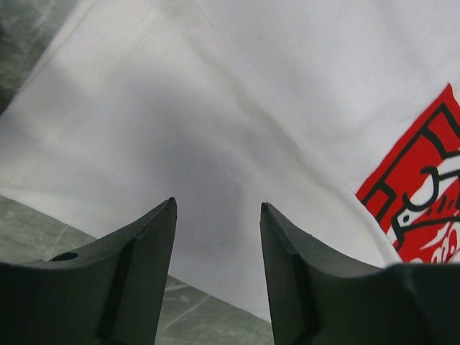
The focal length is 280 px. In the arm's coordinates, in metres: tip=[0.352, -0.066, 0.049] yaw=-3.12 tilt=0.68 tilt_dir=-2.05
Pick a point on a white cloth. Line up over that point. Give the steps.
White cloth: pixel (226, 107)
Going straight down, the gripper lands at: (199, 185)
Error right in the image ≈ 0.017 m
Error up in the image ≈ 0.049 m
Image right, in the arm's axes = (cos(yaw), sin(yaw)) = (cos(-3.12), sin(-3.12)) = (-1.000, -0.022)
Image up, in the arm's axes = (-sin(yaw), cos(yaw)) = (0.022, -1.000)
Move = error right × image right + error up × image up = 0.017 × (-1.000, -0.022) + 0.049 × (0.022, -1.000) = (-0.016, -0.049) m
Target = tip + move = (0.352, -0.066) + (-0.016, -0.049) = (0.336, -0.115) m
Distance to move = √((-0.016)² + (-0.049)²) = 0.052 m
Lined up before the move (within 0.02 m)? 0.052 ≥ 0.02, so no
